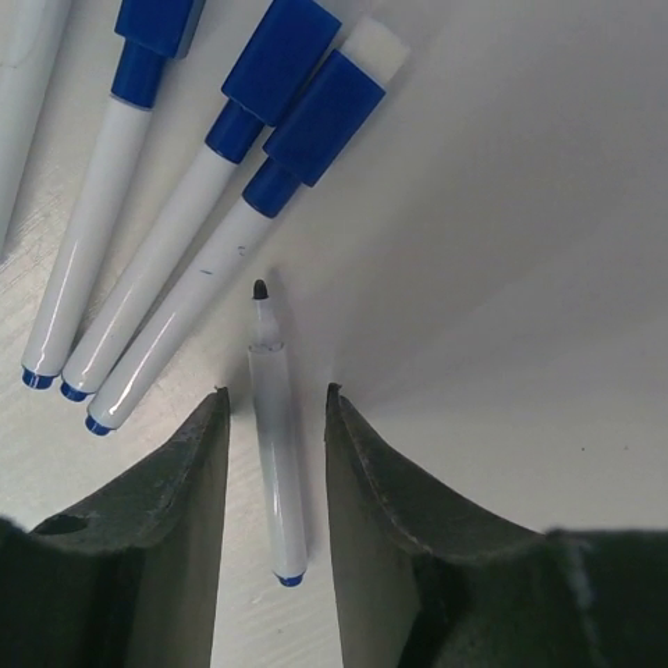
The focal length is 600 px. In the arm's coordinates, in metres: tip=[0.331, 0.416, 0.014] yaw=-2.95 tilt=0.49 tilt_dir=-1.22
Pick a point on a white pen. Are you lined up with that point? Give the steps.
White pen: at (25, 68)
Going straight down, the gripper lands at: (277, 402)
Offset right in the picture ≈ -0.051 m
Offset up in the picture ≈ 0.076 m
Picture right, in the arm's axes = (cos(yaw), sin(yaw)) = (cos(-2.95), sin(-2.95)) = (-0.982, -0.190)
Picture up, in the arm's axes = (-sin(yaw), cos(yaw)) = (0.190, -0.982)
Move = offset right * picture right + offset up * picture up = -0.051 * (-0.982, -0.190) + 0.076 * (0.190, -0.982) = (0.065, -0.065) m
New position = tip + move = (0.331, 0.416) + (0.065, -0.065) = (0.396, 0.351) m
Distance to move = sqrt(0.065^2 + (-0.065)^2) = 0.092 m
Lined up (within 0.02 m)? 0.092 >= 0.02, so no
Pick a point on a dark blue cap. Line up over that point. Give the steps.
Dark blue cap: at (157, 41)
Going straight down, the gripper lands at: (277, 402)
Offset right in the picture ≈ -0.022 m
Offset up in the picture ≈ 0.081 m
Picture right, in the arm's axes = (cos(yaw), sin(yaw)) = (cos(-2.95), sin(-2.95)) = (-0.982, -0.190)
Picture up, in the arm's axes = (-sin(yaw), cos(yaw)) = (0.190, -0.982)
Move = offset right * picture right + offset up * picture up = -0.022 * (-0.982, -0.190) + 0.081 * (0.190, -0.982) = (0.037, -0.075) m
New position = tip + move = (0.331, 0.416) + (0.037, -0.075) = (0.368, 0.341) m
Distance to move = sqrt(0.037^2 + (-0.075)^2) = 0.084 m
Lined up before the move (within 0.02 m)? 0.084 >= 0.02, so no
